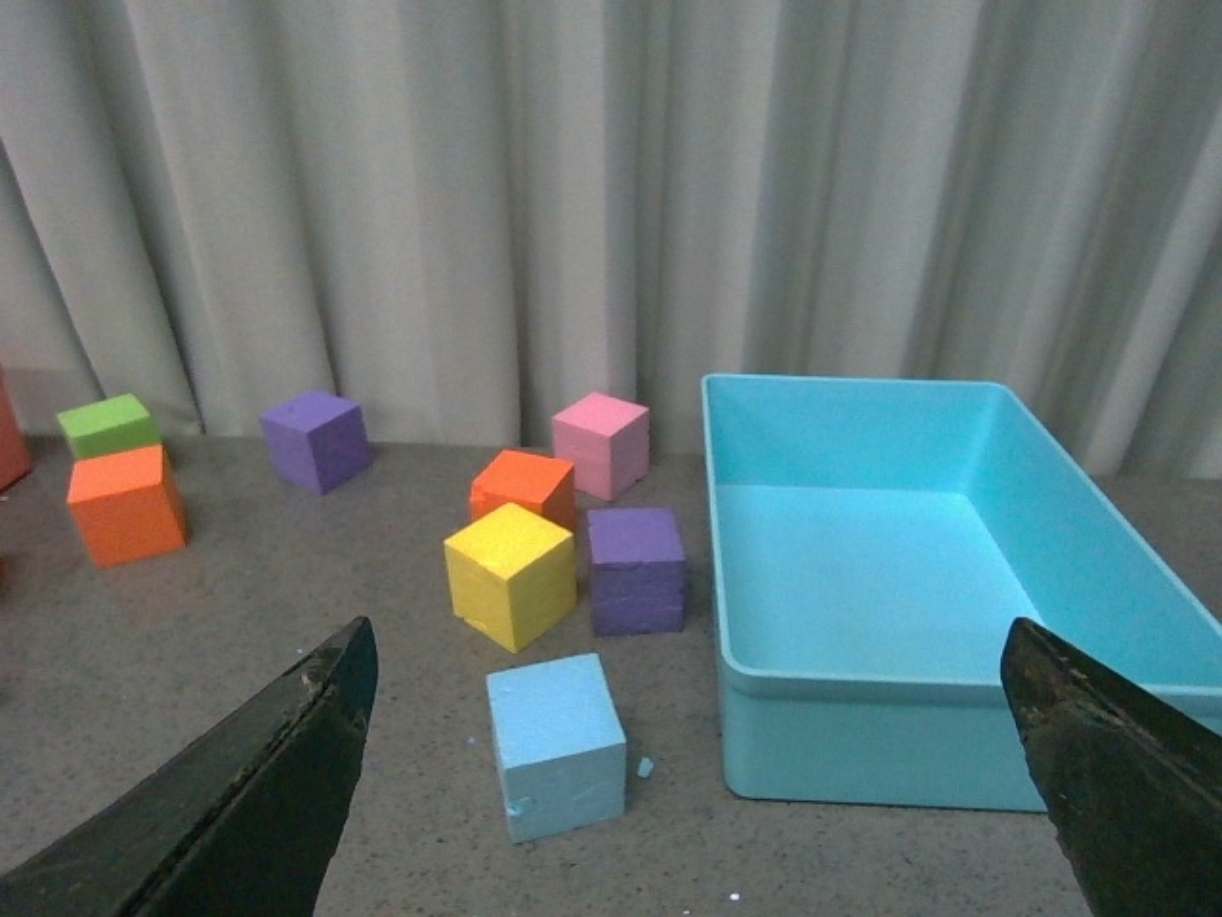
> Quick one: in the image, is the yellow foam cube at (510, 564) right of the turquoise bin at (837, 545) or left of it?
left
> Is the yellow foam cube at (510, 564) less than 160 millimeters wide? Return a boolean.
true
